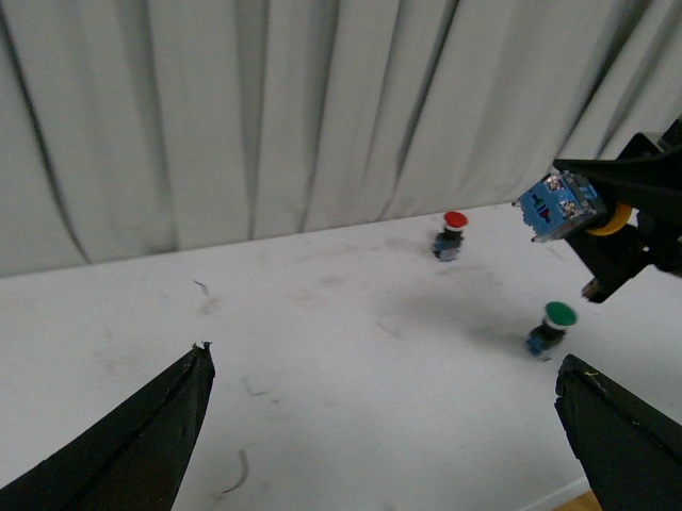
Find the white table and give the pixel.
321,320
If you stretched a string from point 244,441 straight to point 500,183, how long would it be? (Unit: cm)
Roughly 63.3 cm in a straight line.
At which pixel can you see a button, and how far away, in cm?
552,210, 23.9 cm
